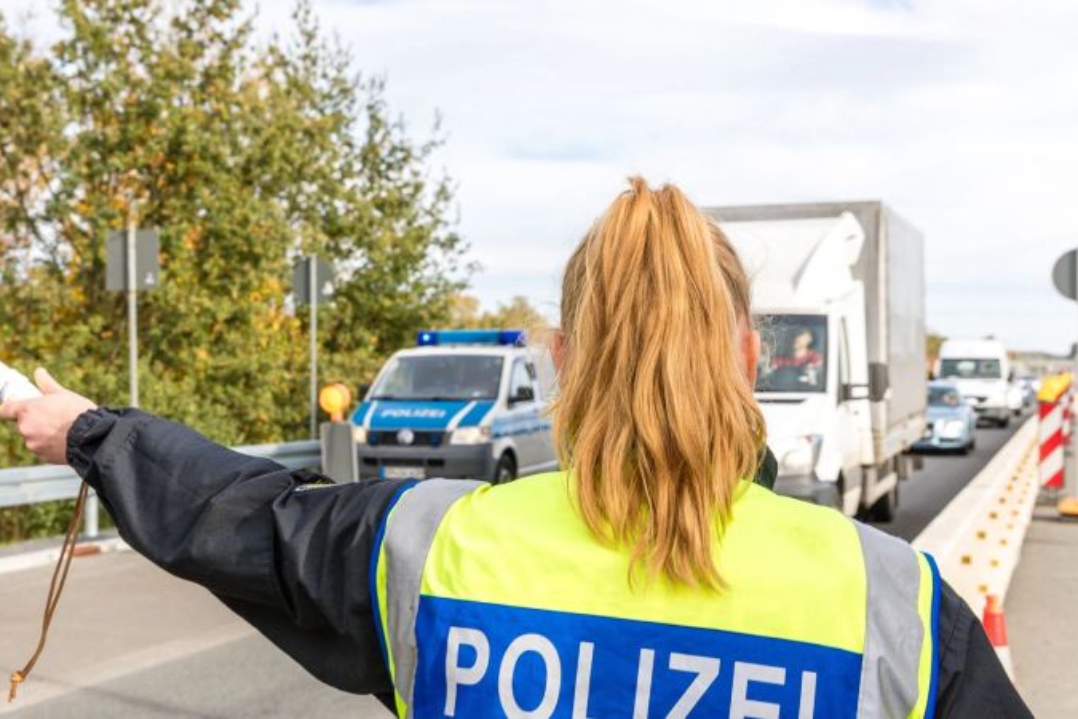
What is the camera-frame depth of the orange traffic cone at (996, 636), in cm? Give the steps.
Edge pixels: (995, 594), (1008, 676)
Actual size across the view: about 35.4 cm
Size in the image = sqrt((1008 - 995)^2 + (676 - 594)^2) = 83 px
Focal length: about 1400 px
Distance from the camera = focal length * actual size / size in the image = 1400 * 35.4 / 83 = 597.1 cm
